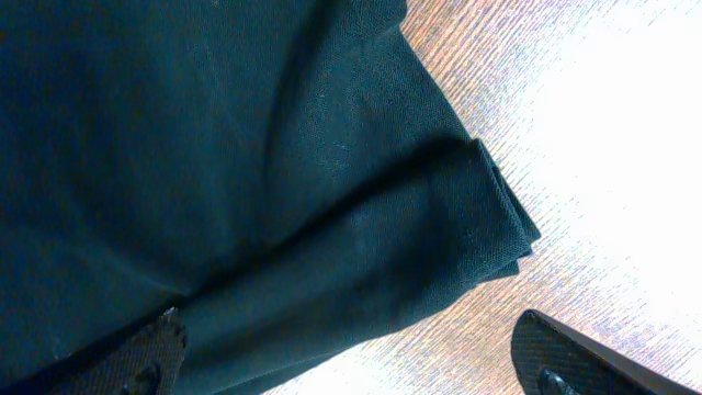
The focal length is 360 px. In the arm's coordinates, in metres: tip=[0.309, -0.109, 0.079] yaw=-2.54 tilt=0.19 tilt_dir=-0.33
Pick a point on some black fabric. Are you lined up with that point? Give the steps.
Black fabric: at (252, 181)
Spot straight below the gripper: (368, 220)
Offset right in the image ≈ -0.059 m
Offset up in the image ≈ 0.018 m
Image right, in the arm's axes = (cos(yaw), sin(yaw)) = (cos(-2.54), sin(-2.54)) = (-0.824, -0.566)
Image up, in the arm's axes = (-sin(yaw), cos(yaw)) = (0.566, -0.824)
Move = offset right × image right + offset up × image up = -0.059 × (-0.824, -0.566) + 0.018 × (0.566, -0.824) = (0.059, 0.019) m
Goal = tip + move = (0.309, -0.109) + (0.059, 0.019) = (0.368, -0.090) m
Distance to move = √(0.059² + 0.019²) = 0.062 m
Lined up (within 0.02 m)? 0.062 ≥ 0.02, so no
